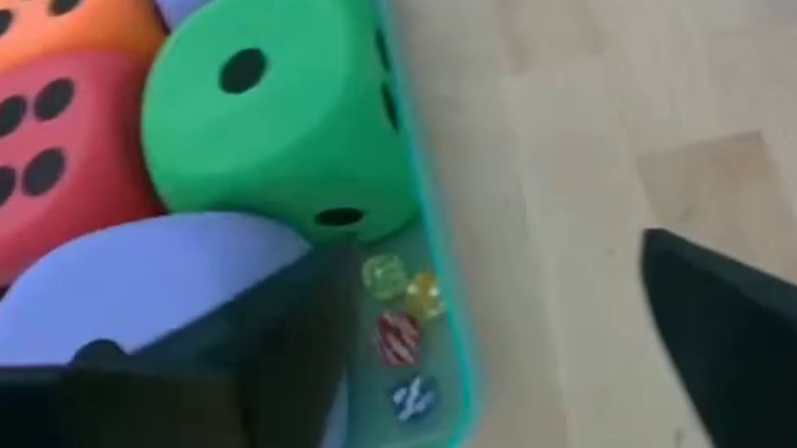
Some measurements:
Looking from the camera, should the label 'the green die at [271, 135] is on the right of the red die at [32, 181]' be rejected?
no
Held up as a printed transparency and seen from its reverse side, which side of the red die at [32, 181] would the green die at [271, 135] be on, right or left?
left
